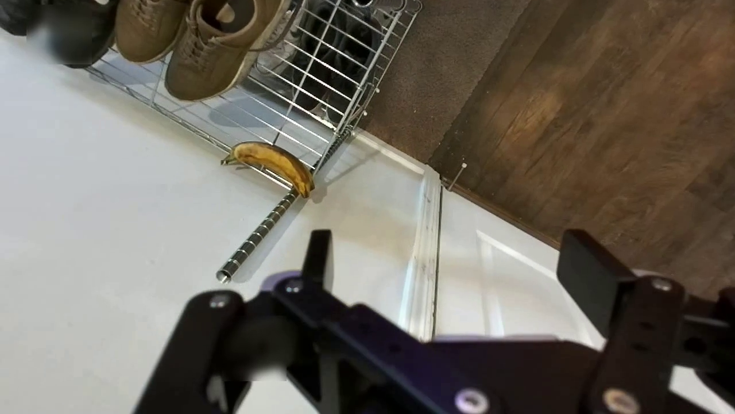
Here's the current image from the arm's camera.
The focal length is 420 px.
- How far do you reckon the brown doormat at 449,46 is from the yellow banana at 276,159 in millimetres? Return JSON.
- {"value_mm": 753}
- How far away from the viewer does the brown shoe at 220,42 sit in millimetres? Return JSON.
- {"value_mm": 634}
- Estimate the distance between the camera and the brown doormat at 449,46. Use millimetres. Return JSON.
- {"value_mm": 1250}
